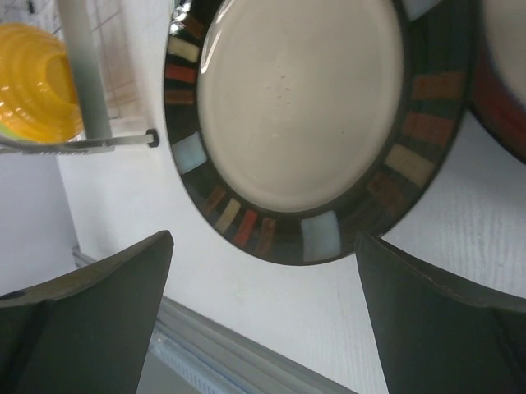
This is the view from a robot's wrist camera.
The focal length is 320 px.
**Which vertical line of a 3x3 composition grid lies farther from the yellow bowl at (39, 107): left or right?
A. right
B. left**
A

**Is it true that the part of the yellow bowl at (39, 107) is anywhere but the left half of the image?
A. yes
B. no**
B

